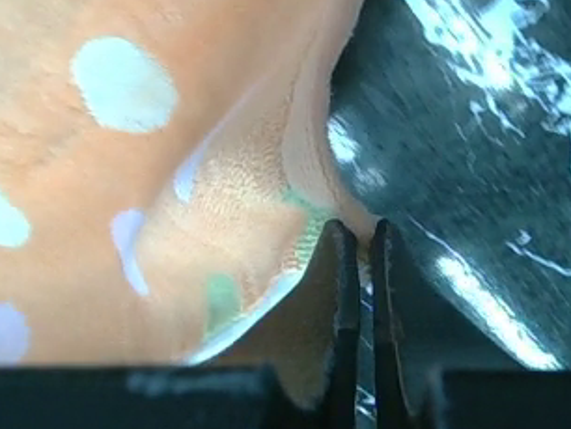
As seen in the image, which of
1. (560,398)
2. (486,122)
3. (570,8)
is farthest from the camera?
(486,122)

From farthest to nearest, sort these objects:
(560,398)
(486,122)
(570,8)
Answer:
1. (486,122)
2. (570,8)
3. (560,398)

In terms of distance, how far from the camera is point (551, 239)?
269 mm

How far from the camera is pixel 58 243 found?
0.340 meters

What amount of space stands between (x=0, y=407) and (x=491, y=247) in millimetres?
264

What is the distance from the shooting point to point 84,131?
0.288 m

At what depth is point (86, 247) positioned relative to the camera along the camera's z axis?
33.1cm

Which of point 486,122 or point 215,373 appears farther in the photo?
point 486,122

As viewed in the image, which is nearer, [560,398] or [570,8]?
[560,398]

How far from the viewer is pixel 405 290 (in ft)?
0.340

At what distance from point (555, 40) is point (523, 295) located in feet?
0.407

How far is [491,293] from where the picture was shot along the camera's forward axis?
0.302 meters

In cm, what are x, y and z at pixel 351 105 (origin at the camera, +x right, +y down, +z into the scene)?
(2.3, -3.8, 25.5)

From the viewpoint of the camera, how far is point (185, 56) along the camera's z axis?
0.807 ft

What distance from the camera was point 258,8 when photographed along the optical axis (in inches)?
8.79

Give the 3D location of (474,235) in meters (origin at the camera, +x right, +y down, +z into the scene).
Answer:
(0.074, 0.008, 0.281)

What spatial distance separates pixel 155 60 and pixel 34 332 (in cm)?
18.0

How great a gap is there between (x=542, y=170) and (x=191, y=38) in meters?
0.128

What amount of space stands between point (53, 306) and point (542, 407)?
1.155ft

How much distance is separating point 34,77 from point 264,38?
0.099 m

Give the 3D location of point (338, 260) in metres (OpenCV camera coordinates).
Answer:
(0.009, 0.007, 0.119)

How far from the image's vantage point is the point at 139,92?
0.265m
